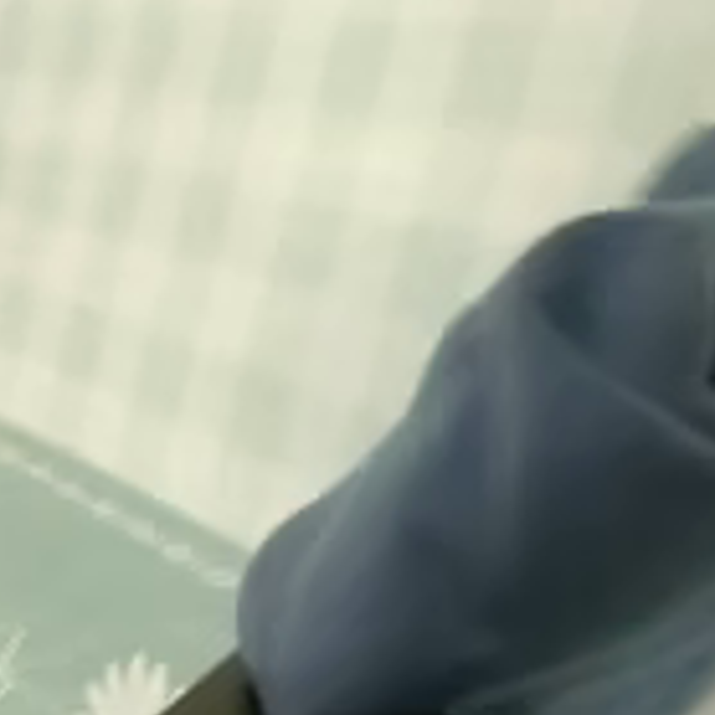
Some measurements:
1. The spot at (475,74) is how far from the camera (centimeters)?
48.0cm
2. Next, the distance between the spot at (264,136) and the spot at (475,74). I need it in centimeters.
12.3cm
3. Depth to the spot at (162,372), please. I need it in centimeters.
59.5cm
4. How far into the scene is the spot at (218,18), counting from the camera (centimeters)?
59.6cm
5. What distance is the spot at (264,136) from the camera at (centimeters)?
56.3cm
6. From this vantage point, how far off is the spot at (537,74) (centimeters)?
45.9cm
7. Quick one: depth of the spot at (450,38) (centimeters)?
49.1cm
